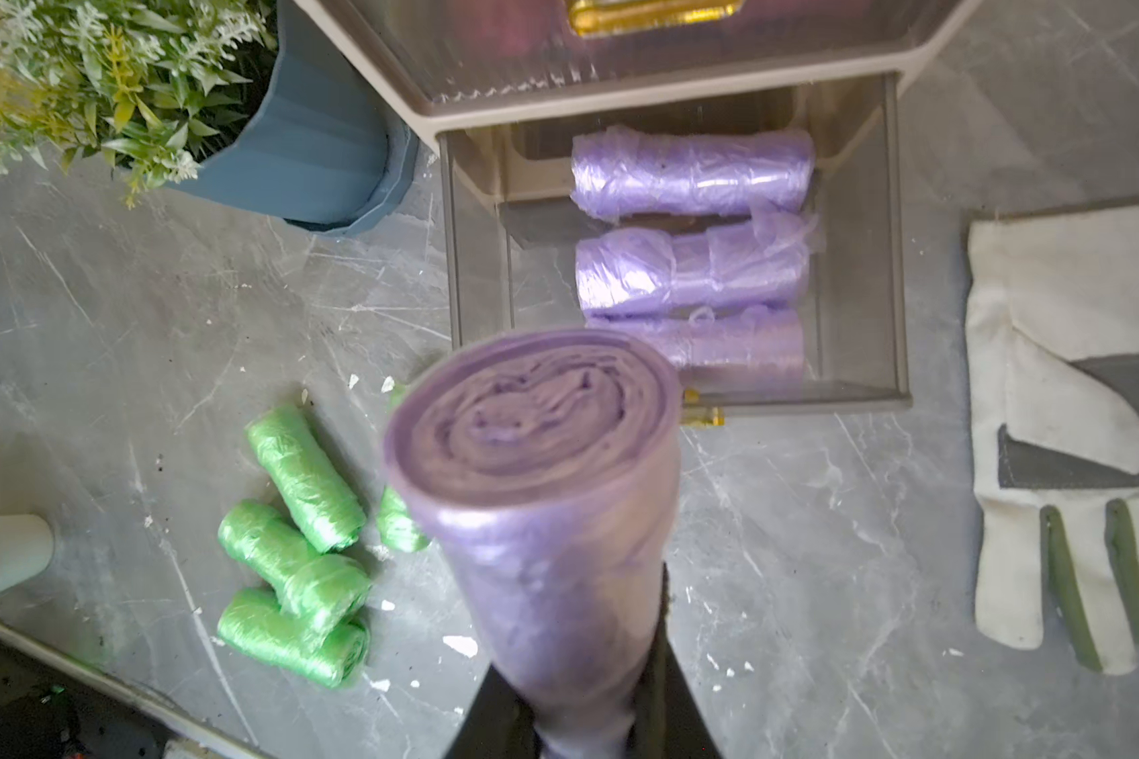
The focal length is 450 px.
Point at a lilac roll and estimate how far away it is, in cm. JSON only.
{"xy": [693, 175], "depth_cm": 21.1}
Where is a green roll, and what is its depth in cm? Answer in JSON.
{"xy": [322, 502], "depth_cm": 32.6}
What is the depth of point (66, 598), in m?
0.389
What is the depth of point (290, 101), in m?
0.249
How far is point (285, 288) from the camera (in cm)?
37.7
